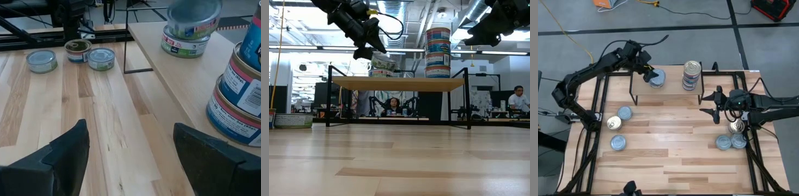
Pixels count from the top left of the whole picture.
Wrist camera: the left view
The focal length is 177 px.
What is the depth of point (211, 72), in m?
0.293
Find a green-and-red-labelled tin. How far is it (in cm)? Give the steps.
Position in the image: (183, 43)
Edge pixels: (162, 38), (205, 48)
Apparent size = √((205 − 162)² + (48 − 38)²) = 44 px
Real size ≈ 7.8 cm
Depth = focal length × real size / apparent size = 177 × 7.8 / 44 = 31.4 cm
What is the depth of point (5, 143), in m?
0.352
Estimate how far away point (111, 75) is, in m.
0.527
